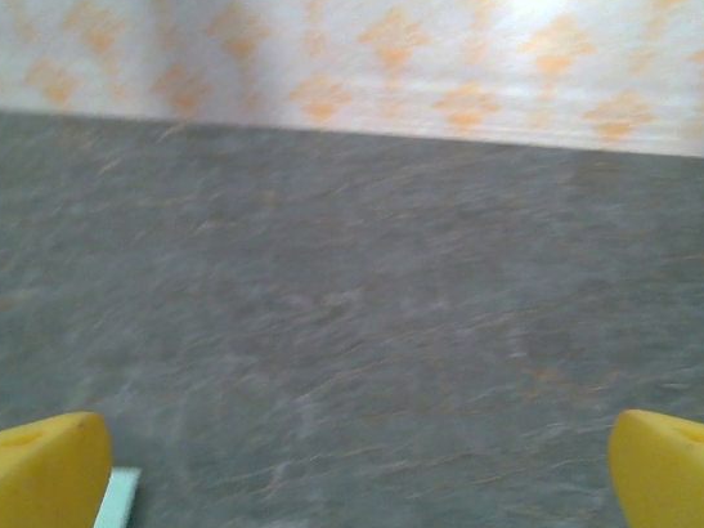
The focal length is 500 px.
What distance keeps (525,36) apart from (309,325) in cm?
30.6

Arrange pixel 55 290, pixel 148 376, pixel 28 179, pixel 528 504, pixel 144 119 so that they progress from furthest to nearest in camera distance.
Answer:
pixel 144 119, pixel 28 179, pixel 55 290, pixel 148 376, pixel 528 504

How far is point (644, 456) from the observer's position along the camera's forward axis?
0.277 ft

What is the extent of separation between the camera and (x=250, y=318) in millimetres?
360

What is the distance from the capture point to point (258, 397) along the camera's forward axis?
31.9 cm

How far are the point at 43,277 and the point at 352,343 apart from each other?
0.806 ft

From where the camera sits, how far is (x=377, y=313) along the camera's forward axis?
360 mm

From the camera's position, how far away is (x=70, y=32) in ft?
1.566

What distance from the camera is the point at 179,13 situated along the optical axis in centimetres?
44.9

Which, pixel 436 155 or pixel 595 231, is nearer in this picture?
pixel 595 231

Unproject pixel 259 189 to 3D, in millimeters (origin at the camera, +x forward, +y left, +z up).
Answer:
(455, 84, 67)

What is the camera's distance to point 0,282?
0.385 metres

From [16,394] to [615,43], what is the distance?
52.4 centimetres

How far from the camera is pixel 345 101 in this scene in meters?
0.491

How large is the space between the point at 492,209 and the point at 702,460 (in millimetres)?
376

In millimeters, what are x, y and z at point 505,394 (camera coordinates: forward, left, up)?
(318, -96, -82)

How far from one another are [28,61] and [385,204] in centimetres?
39.7

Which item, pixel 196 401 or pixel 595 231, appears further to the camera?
pixel 595 231

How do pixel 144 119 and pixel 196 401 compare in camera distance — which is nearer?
pixel 196 401

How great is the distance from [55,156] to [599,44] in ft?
1.691

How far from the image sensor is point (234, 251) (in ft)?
1.321

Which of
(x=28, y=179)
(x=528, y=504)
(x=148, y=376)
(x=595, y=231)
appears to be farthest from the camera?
(x=28, y=179)

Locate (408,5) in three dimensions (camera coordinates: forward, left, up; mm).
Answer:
(417, -48, 219)
